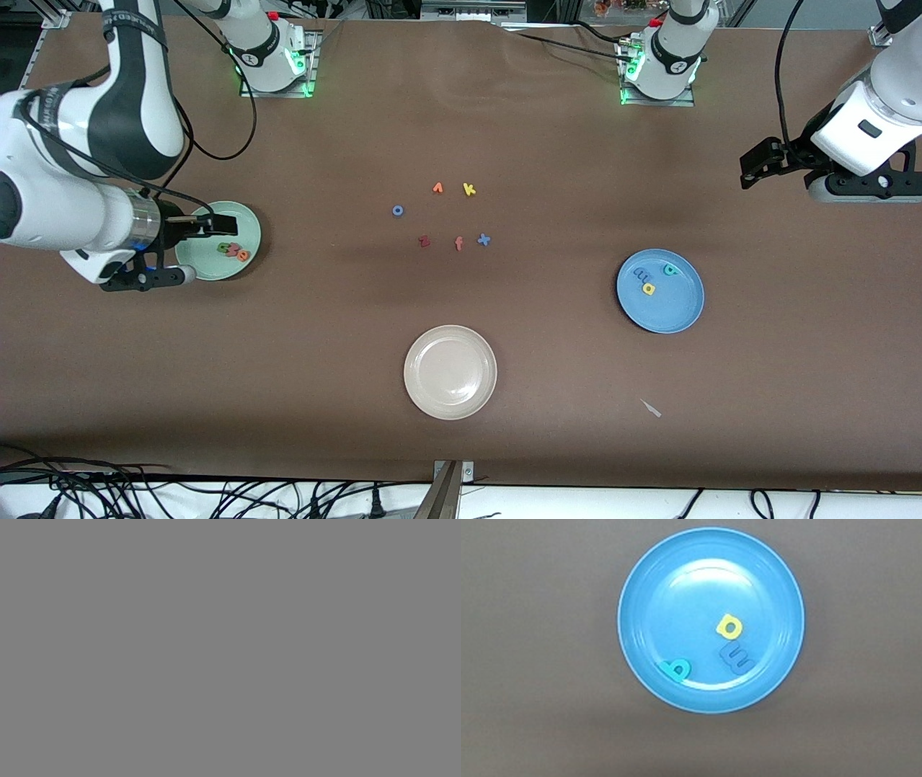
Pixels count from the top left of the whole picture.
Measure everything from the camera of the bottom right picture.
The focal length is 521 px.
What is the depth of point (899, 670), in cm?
57.6
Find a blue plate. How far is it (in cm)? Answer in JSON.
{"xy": [696, 587], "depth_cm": 56.2}
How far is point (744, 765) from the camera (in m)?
0.593
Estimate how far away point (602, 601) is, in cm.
57.2
